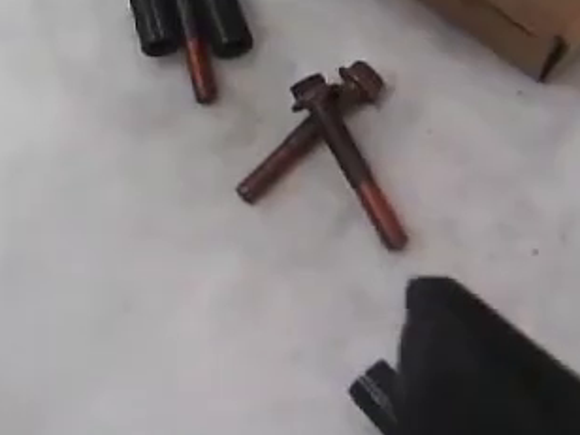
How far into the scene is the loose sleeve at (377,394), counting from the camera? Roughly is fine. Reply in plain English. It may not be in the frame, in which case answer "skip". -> Roughly 0.34 m from the viewpoint.
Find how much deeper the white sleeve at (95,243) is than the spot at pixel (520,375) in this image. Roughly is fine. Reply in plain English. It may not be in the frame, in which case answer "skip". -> skip
